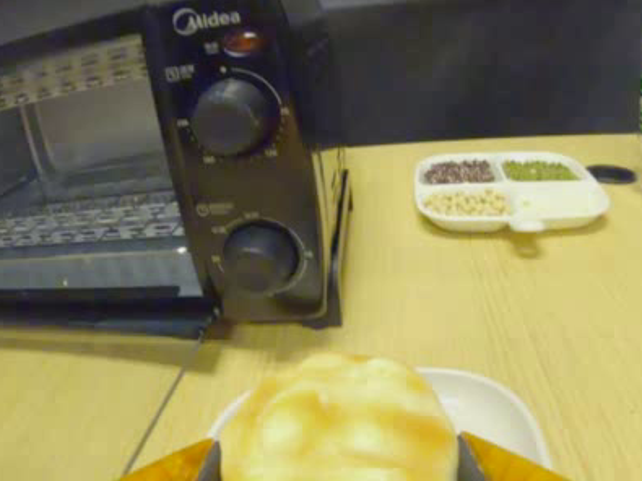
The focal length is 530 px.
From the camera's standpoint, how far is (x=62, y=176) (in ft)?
1.55

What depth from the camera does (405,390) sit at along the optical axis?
0.14 m

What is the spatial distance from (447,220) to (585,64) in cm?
46.1

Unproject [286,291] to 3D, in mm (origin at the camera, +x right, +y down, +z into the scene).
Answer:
(-18, 31, 278)

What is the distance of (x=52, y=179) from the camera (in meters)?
0.47

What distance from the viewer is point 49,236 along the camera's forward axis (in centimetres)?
35.9

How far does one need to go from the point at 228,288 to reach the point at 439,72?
52.7 cm

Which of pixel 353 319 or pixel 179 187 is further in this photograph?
pixel 353 319

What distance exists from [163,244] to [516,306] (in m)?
0.22

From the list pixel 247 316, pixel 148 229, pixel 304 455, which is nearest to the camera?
pixel 304 455

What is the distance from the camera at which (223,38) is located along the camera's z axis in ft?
0.68

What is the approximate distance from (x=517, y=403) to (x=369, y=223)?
0.24m

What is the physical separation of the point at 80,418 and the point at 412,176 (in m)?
0.39

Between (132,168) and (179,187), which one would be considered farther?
(132,168)

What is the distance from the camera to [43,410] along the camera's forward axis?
0.25 metres

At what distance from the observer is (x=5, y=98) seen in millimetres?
308

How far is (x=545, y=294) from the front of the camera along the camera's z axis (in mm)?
301

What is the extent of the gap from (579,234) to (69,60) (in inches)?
14.37

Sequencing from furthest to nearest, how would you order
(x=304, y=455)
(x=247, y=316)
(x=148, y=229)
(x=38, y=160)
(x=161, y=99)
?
(x=38, y=160), (x=148, y=229), (x=247, y=316), (x=161, y=99), (x=304, y=455)

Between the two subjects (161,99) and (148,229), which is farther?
(148,229)

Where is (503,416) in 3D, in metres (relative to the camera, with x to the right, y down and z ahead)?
(0.080, 0.088, 0.207)

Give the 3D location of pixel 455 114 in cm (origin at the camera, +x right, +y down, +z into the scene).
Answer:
(18.8, -20.0, 69.1)

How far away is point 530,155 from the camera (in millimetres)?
482
